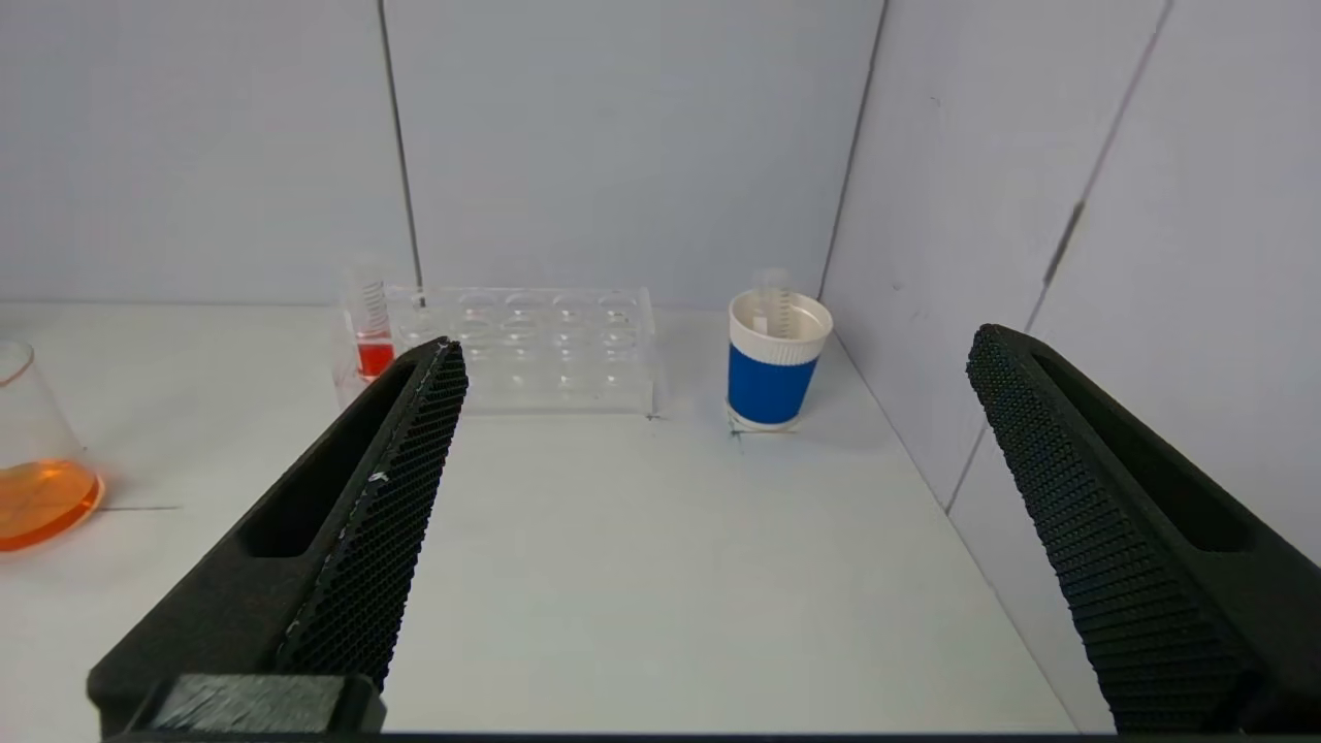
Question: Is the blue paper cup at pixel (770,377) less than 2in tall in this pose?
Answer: No.

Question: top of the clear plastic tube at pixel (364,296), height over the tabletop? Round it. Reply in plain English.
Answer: It reaches 5in.

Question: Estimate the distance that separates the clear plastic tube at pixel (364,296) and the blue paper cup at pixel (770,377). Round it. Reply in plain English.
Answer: They're about 11in apart.

